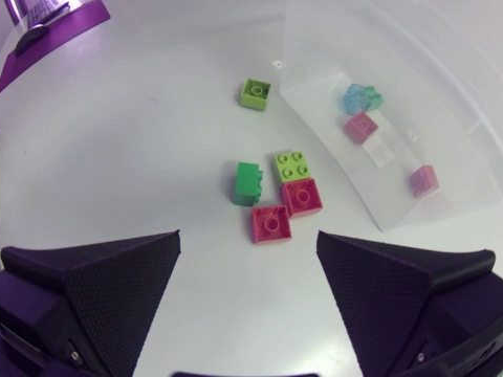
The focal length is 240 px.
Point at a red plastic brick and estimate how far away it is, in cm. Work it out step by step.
Position in the image: (270, 222)
Endpoints: (268, 206), (272, 242)
Size in pixels = √((272 − 268)² + (242 − 206)²) = 36 px
Real size ≈ 3.3 cm
Distance from the camera = focal length × real size / size in pixels = 240 × 3.3 / 36 = 22.0 cm
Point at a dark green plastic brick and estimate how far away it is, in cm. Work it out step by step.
Position in the image: (247, 181)
Endpoints: (233, 183), (261, 186)
Size in pixels = √((261 − 233)² + (186 − 183)²) = 28 px
Real size ≈ 2.4 cm
Distance from the camera = focal length × real size / size in pixels = 240 × 2.4 / 28 = 20.6 cm
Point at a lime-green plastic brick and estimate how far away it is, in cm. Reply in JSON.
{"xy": [256, 92], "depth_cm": 28.3}
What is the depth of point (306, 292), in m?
0.204
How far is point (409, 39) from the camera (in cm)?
10.0
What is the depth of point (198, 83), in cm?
30.2
